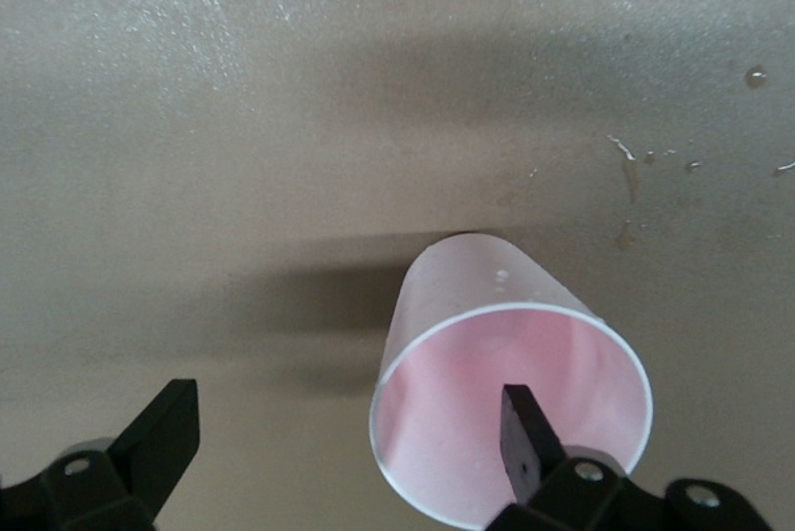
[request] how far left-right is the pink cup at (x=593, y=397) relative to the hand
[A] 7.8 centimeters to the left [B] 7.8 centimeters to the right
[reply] B
